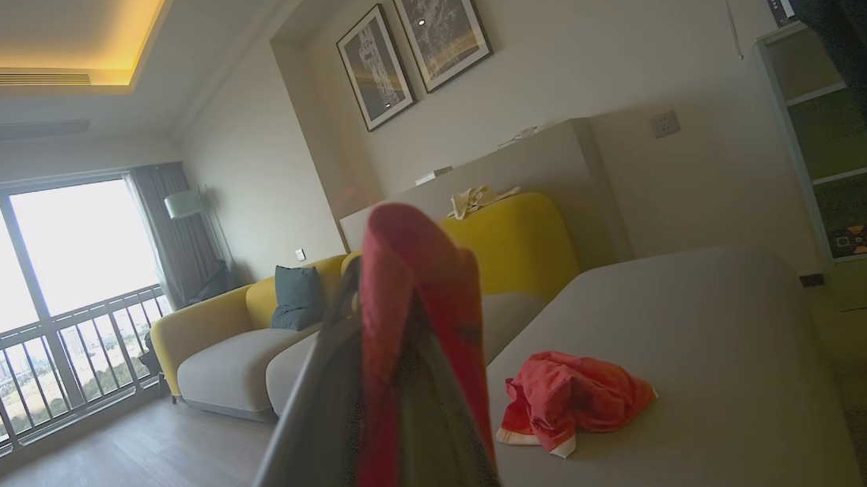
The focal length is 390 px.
> Turned upside down by a half turn, would the image show the red garment located at (x=564, y=402) in its right half?
no
> Would the seat located at (x=675, y=319) be right of centre in a horizontally flipped copy of this image?
no
> If you faced the camera, which of your ears, right or left, would be farther from the seat located at (x=675, y=319)?
right
